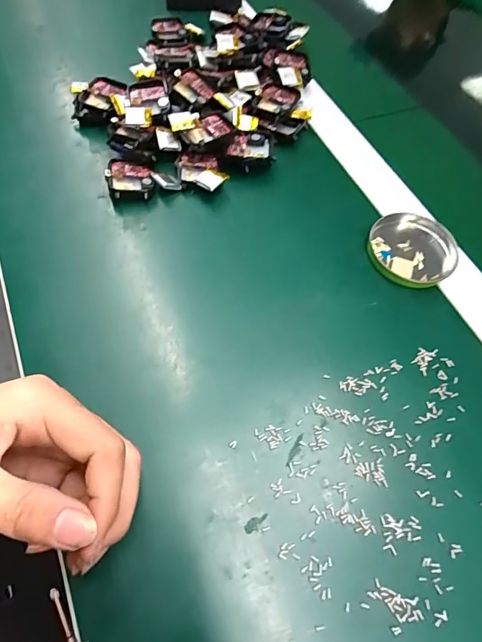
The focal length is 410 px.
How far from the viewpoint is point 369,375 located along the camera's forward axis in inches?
10.86

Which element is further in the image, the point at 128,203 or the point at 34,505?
the point at 128,203

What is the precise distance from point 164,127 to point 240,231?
0.112 meters

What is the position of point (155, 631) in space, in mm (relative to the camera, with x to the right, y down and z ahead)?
(-42, 152, 202)

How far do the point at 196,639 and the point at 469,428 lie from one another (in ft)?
0.646

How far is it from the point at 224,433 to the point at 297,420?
0.046 m

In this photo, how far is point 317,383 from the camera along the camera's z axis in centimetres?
27.0

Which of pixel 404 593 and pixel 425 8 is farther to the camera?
pixel 425 8

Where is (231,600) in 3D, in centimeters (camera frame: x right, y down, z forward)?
(-0.5, 14.3, 21.3)

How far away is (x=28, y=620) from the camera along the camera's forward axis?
0.842ft

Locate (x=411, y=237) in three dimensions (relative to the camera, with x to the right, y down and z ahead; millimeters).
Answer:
(137, -68, 333)

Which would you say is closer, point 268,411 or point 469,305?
point 268,411

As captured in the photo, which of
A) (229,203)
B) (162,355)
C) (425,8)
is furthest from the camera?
(425,8)

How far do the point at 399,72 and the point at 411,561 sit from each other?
5.165 ft

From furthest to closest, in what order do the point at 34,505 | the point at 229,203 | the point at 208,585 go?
the point at 229,203 → the point at 208,585 → the point at 34,505

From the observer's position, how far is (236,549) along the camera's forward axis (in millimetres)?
224

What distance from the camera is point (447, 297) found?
0.309 metres

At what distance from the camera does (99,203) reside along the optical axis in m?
0.324

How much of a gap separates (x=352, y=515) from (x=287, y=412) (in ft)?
0.217

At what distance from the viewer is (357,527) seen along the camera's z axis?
23.3cm

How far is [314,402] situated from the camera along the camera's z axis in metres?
0.264

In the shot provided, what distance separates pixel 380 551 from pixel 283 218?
241 millimetres

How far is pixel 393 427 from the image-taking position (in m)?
0.261
